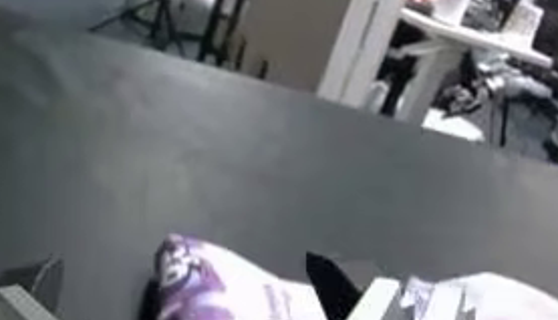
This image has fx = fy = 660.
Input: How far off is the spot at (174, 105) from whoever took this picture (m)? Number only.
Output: 0.489
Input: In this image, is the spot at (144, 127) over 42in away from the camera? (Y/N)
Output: N
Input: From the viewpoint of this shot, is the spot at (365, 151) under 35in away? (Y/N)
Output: Y
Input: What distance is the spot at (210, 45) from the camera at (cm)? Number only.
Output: 341.0
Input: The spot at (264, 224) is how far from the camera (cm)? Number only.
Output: 38.4
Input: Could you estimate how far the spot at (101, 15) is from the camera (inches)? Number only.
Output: 141.5
